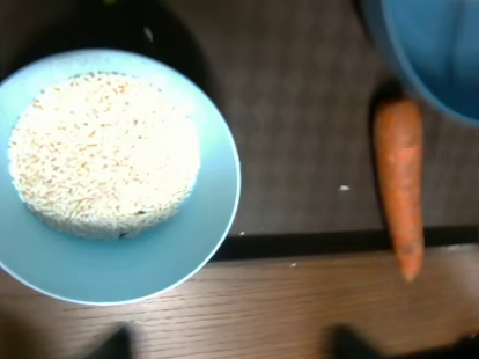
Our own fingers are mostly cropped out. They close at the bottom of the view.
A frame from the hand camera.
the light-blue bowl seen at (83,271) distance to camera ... 7.7 inches
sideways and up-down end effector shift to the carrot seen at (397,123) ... 4.0 inches right / 0.7 inches up
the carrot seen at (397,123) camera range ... 8.9 inches
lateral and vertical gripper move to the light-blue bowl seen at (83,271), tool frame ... 2.9 inches left / 1.7 inches down
